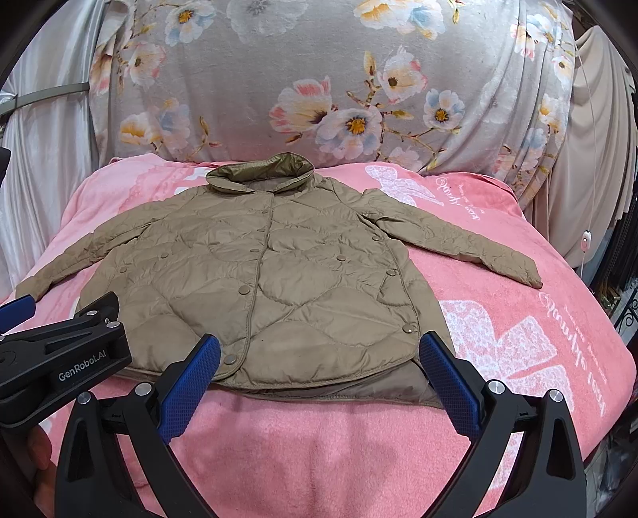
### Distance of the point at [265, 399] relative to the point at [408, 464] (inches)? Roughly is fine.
6 inches

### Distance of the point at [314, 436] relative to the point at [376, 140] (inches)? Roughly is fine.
32 inches

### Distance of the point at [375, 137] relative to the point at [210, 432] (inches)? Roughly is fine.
33 inches

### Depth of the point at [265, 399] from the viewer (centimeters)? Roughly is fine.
20 centimeters

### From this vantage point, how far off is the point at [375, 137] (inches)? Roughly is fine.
28 inches

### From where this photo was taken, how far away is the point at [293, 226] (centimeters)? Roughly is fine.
43 centimeters

